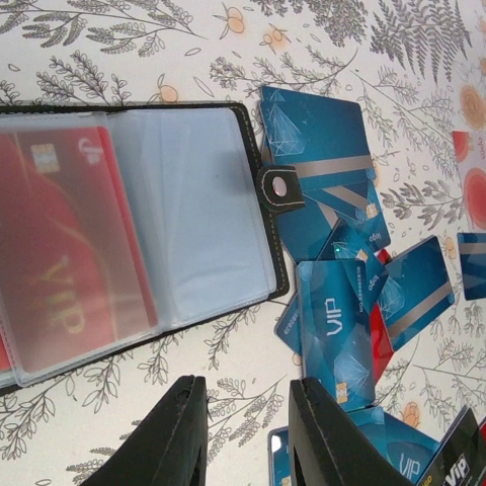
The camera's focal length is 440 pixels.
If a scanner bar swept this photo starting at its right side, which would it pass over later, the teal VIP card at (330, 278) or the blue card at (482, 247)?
The teal VIP card.
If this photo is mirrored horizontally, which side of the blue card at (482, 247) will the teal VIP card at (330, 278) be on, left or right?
Right.
